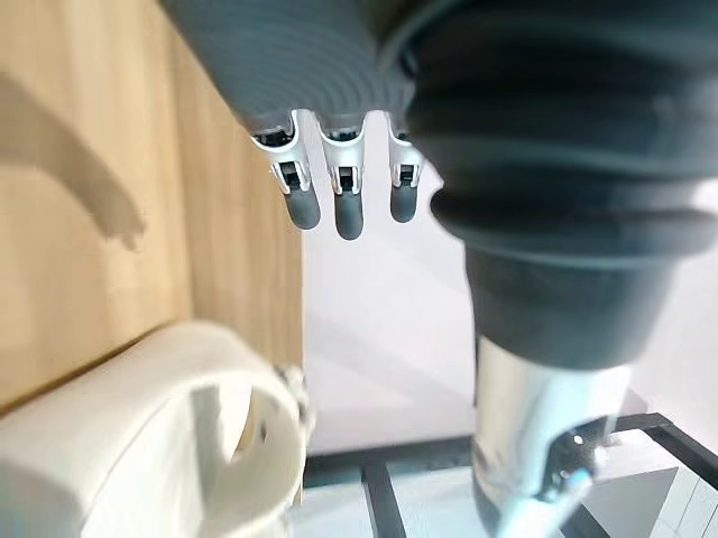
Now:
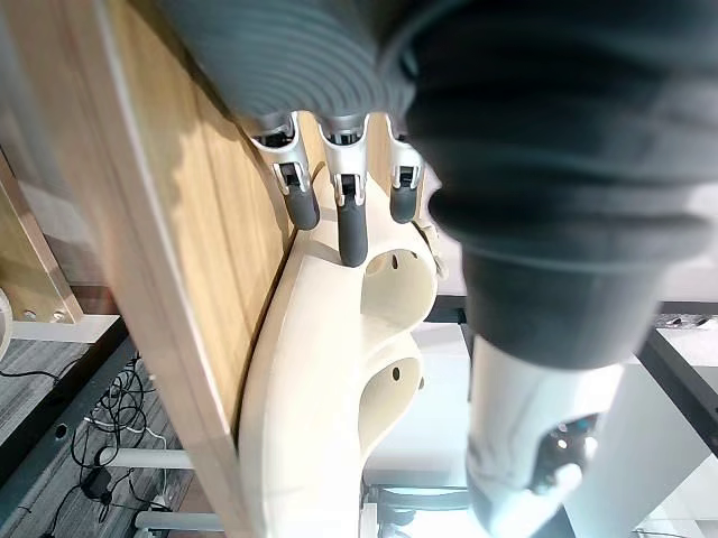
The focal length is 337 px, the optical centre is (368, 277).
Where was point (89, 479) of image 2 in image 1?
out of view
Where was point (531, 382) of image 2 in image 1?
on the gripper
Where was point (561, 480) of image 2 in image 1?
on the gripper
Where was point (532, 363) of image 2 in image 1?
on the gripper
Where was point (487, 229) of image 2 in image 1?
on the gripper
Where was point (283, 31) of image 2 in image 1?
moved
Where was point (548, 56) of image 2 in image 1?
on the gripper
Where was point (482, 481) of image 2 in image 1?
on the gripper
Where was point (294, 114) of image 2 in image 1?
on the gripper
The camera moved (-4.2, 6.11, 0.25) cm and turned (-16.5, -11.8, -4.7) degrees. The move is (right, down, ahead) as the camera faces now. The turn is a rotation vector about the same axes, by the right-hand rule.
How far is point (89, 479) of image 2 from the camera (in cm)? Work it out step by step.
In image 1: out of view, so can't triangulate
Estimated depth: about 103.9 cm
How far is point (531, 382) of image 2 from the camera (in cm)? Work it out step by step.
In image 1: it moves with the camera, so can't triangulate
Estimated depth: about 6.4 cm
